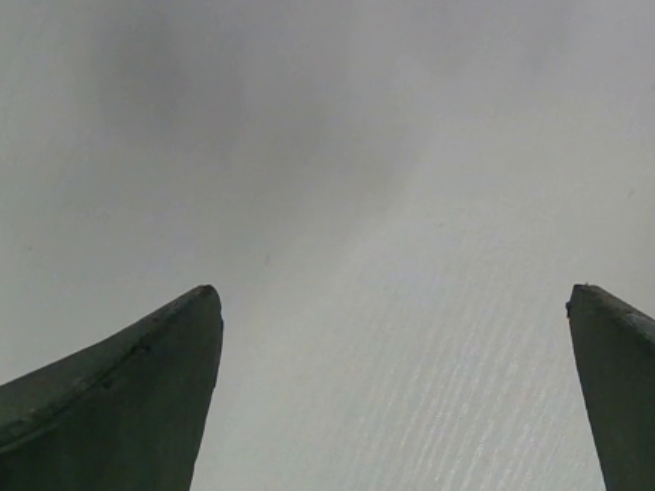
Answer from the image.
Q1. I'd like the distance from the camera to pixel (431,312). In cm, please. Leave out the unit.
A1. 19

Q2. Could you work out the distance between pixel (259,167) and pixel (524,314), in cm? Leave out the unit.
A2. 9

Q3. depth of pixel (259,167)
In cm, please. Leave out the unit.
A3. 19

